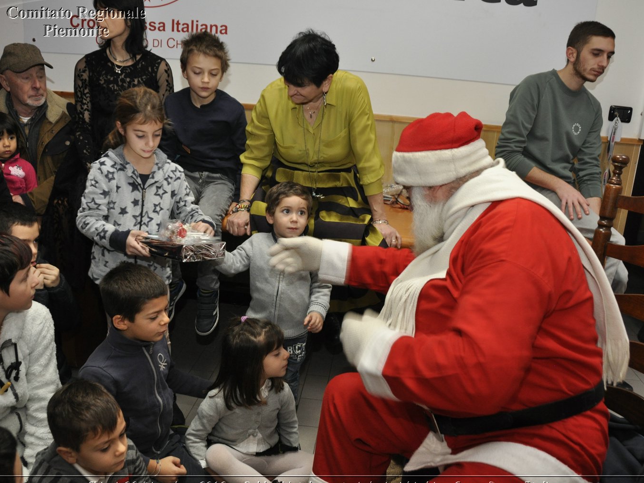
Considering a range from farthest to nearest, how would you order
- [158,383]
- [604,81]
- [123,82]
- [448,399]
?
[604,81] > [123,82] > [158,383] > [448,399]

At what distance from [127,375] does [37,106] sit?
210 centimetres

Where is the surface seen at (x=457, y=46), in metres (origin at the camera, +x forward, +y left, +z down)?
(4.10, -0.93, -1.34)

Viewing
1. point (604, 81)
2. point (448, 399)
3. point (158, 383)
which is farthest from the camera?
point (604, 81)

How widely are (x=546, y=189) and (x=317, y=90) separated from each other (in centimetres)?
148

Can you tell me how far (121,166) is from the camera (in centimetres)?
287

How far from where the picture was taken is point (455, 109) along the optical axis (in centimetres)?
420

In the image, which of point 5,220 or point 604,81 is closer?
point 5,220

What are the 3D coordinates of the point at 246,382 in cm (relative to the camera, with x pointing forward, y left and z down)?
(236, 30, 56)

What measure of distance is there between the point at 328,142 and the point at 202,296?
1.10 m

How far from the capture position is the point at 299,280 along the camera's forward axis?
2987mm

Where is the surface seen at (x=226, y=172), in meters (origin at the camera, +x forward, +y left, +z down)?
(3.54, 0.57, -0.41)

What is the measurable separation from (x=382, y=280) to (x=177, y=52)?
2861 mm

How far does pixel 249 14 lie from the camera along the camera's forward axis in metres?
4.18

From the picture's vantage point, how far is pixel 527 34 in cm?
406

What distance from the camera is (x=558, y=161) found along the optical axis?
3.58 metres

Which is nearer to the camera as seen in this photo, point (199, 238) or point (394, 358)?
point (394, 358)

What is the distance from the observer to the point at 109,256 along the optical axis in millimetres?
2902

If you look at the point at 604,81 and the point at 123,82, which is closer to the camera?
the point at 123,82

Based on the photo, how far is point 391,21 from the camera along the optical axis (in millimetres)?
4094

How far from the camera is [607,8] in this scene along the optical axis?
403 cm

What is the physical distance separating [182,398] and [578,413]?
212 centimetres

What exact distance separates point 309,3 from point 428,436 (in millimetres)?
3206
